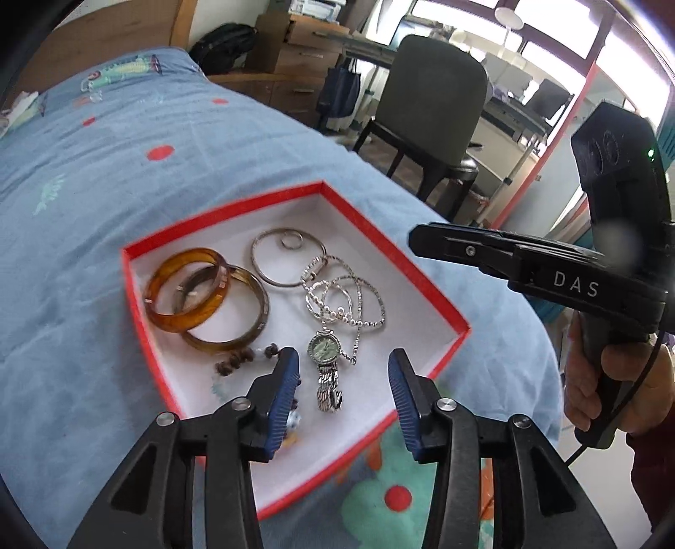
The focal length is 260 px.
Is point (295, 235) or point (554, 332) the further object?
point (554, 332)

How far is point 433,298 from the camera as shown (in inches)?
8.27

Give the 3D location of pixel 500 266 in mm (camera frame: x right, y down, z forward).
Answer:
(68, -9, 97)

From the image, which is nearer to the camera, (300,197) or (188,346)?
(188,346)

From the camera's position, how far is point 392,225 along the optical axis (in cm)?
30.2

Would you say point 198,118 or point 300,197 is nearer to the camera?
point 300,197

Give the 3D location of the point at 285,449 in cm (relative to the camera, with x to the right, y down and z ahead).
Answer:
(-3.6, 10.1, 13.9)

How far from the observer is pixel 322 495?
12.7 centimetres

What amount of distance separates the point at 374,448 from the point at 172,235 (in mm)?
223

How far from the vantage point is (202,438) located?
0.062 meters

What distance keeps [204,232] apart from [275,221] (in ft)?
0.244

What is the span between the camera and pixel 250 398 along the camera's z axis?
0.079 metres

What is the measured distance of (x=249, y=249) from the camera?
0.730ft

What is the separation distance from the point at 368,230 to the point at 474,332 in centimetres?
14.9

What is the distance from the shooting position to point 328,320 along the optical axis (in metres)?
0.205

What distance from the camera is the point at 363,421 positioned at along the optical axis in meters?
0.164

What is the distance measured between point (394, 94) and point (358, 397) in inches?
40.50

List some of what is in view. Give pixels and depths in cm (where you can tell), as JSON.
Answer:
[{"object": "red-rimmed box", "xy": [447, 313], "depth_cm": 20.4}, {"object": "silver chain", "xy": [360, 304]}, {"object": "silver watch", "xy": [326, 366], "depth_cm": 18.1}, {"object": "grey chair", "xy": [435, 93], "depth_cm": 66.8}, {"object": "silver hoop", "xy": [279, 262]}]
